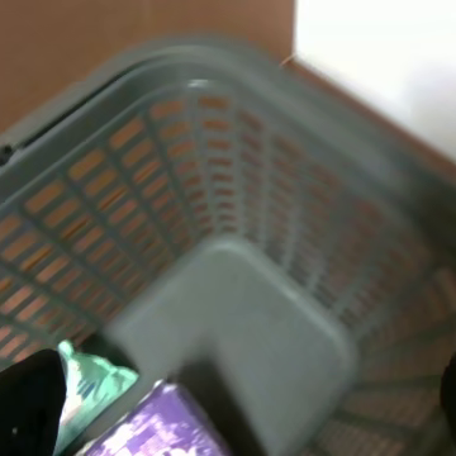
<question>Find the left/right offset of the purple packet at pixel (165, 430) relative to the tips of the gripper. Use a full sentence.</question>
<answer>Measured sideways from the fingers, the position of the purple packet at pixel (165, 430) is 7.1 cm to the left.</answer>
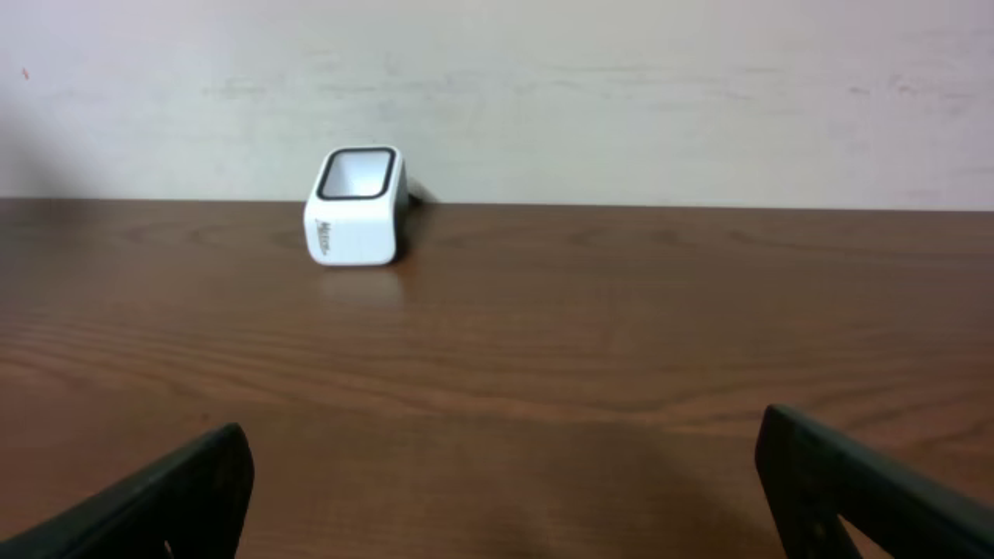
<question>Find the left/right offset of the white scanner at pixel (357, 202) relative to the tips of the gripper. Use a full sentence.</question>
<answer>Measured sideways from the fingers, the position of the white scanner at pixel (357, 202) is 12.9 cm to the left.</answer>
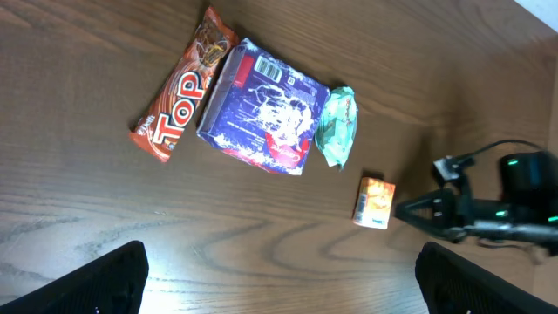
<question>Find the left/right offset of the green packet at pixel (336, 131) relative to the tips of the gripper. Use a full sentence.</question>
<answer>Measured sideways from the fingers, the position of the green packet at pixel (336, 131) is 7.3 cm to the right.</answer>
